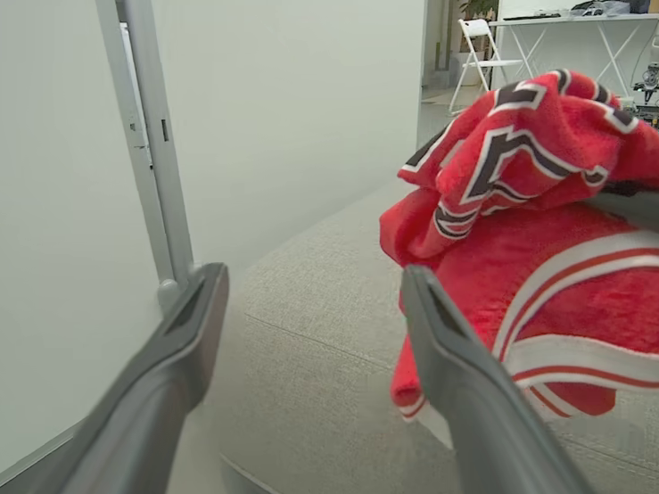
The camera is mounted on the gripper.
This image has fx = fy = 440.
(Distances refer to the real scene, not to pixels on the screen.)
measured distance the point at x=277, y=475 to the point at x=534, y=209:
43 cm.
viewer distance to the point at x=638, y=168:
17 cm.
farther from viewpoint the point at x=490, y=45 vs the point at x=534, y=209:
The point at x=490, y=45.
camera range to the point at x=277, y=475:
48 cm.
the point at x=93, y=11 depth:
55 cm.
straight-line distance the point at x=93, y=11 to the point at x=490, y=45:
359 cm.
